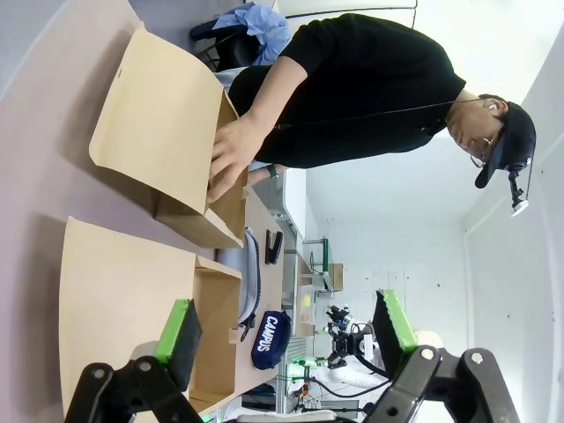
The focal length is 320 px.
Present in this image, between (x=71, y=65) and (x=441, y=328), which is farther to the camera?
(x=441, y=328)

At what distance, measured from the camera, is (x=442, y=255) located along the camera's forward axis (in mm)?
3396

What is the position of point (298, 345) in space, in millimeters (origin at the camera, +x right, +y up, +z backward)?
(129, -1014, -2376)

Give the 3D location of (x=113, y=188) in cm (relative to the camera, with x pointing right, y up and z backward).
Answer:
(-21.7, 3.6, -37.1)

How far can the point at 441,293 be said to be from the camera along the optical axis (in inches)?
126.51

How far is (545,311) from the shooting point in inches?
71.36

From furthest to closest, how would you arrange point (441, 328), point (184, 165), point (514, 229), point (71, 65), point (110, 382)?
point (441, 328)
point (514, 229)
point (184, 165)
point (71, 65)
point (110, 382)

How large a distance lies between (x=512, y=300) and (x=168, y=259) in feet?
10.023

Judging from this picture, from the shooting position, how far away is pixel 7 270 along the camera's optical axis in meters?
0.210

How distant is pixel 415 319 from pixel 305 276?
67.44 inches

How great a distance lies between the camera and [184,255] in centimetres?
40.3

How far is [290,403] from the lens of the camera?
2054 mm

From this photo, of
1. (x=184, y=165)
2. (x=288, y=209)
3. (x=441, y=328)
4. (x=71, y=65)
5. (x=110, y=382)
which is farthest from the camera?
(x=441, y=328)

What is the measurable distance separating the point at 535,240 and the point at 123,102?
2963 mm

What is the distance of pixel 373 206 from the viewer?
3.550 m

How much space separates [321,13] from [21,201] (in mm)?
2748

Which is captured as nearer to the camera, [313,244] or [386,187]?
[313,244]

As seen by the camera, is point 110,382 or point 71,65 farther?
point 71,65

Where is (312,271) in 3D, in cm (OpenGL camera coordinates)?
(23.6, -43.0, -243.6)

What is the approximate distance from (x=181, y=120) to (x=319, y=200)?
3.187 meters

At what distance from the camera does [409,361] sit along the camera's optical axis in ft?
0.282

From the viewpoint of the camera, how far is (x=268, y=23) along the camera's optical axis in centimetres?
196.7

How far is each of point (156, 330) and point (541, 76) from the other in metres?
3.184
